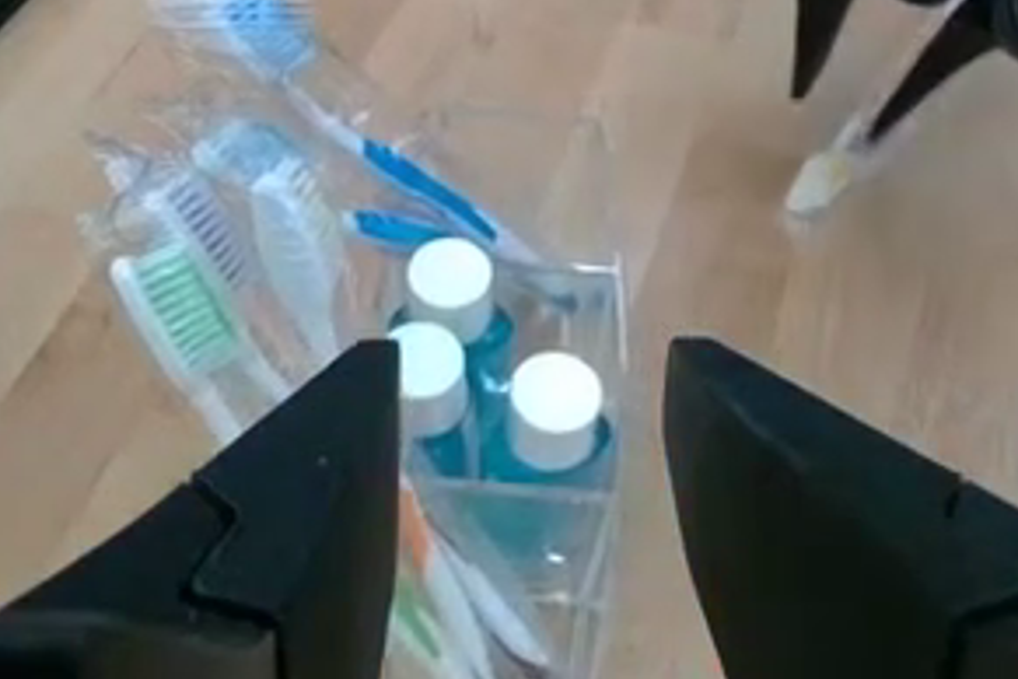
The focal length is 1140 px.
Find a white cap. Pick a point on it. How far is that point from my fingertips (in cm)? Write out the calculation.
Where the fingertips would meet: at (526, 377), depth: about 11.0 cm
White cap: at (557, 383), depth: about 27.3 cm
Ahead = object depth - fingertip depth = 27.3 - 11.0 = 16.3 cm
Right of the fingertips: about 2.3 cm
Down from the fingertips: about 3.0 cm
Total distance = sqrt(ahead^2 + right^2 + down^2) = sqrt(16.3^2 + 2.3^2 + 3.0^2) = 16.7 cm
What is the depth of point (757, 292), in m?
0.402
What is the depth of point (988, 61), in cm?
46.9
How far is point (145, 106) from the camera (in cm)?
46.8
